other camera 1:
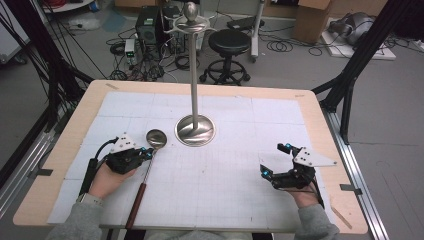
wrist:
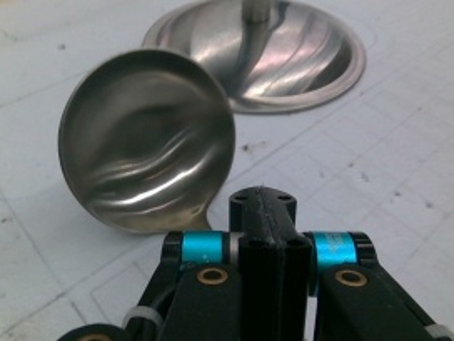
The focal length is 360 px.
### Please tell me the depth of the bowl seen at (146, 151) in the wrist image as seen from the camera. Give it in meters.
0.138 m

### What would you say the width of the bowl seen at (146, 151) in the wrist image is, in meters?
0.065 m

